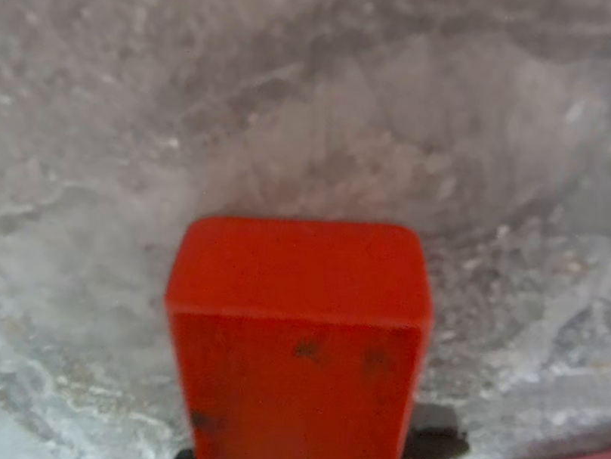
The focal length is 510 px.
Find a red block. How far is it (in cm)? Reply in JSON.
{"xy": [295, 301], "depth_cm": 5.4}
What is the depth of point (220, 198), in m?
0.060
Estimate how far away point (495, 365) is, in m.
0.075
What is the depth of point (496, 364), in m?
0.075
